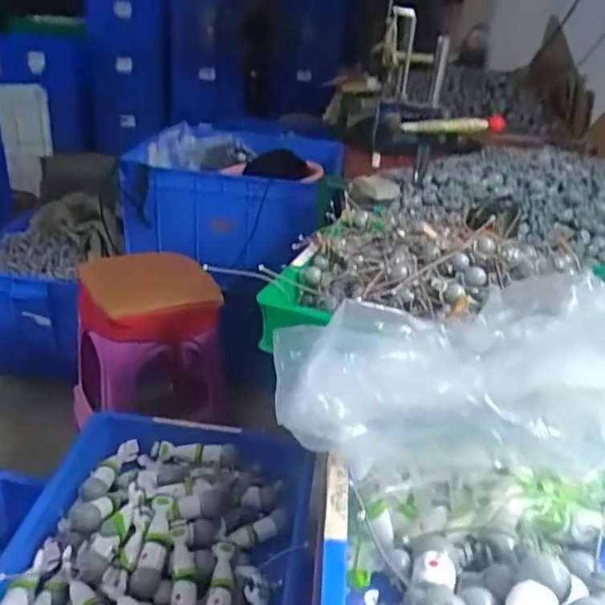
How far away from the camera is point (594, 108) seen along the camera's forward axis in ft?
7.137

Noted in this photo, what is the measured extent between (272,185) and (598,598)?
1.350 meters

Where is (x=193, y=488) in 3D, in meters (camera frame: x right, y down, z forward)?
(-0.159, 0.271, 0.872)

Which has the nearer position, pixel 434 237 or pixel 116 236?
pixel 434 237

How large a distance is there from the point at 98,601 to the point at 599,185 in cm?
116.8

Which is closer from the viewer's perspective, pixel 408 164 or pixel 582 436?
pixel 582 436

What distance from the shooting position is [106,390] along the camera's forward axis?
1.614m

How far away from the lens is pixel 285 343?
21.19 inches

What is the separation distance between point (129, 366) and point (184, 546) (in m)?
0.777

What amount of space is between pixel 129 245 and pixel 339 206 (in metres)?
0.988

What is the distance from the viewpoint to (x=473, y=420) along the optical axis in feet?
1.568

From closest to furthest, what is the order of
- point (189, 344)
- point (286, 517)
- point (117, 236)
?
point (286, 517), point (189, 344), point (117, 236)

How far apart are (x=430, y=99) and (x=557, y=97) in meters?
1.247

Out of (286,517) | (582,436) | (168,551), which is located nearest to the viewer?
(582,436)

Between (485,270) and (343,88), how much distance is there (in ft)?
7.400

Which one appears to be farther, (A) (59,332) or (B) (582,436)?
(A) (59,332)

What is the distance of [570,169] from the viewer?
4.220ft

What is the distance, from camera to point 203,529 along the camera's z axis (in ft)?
2.701

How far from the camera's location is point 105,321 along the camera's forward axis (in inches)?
54.74

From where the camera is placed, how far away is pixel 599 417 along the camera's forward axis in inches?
18.87

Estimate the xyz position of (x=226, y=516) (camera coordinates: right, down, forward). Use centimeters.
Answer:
(-10.9, 30.6, 85.5)

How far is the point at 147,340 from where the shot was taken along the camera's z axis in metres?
1.396

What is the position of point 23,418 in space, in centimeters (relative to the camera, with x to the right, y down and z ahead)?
(-91.1, 37.9, 195.0)
